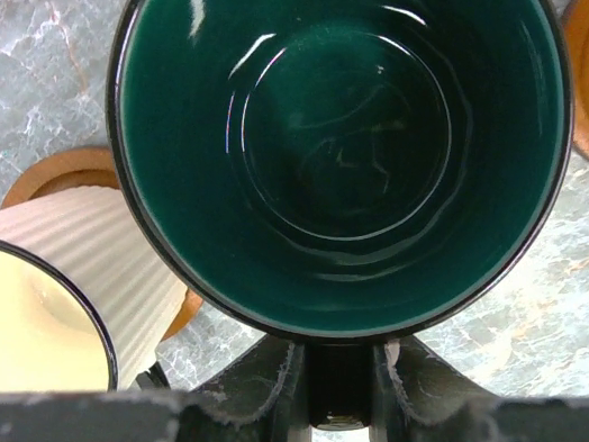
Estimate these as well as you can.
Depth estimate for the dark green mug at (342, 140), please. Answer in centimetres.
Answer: 13.0 cm.
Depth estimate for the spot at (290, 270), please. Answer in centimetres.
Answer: 11.6 cm.
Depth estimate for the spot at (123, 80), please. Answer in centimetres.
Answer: 9.1 cm.
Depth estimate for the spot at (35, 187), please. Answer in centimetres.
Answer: 25.3 cm.
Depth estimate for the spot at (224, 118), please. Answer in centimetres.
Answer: 12.3 cm.
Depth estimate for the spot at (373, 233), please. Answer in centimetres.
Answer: 12.8 cm.
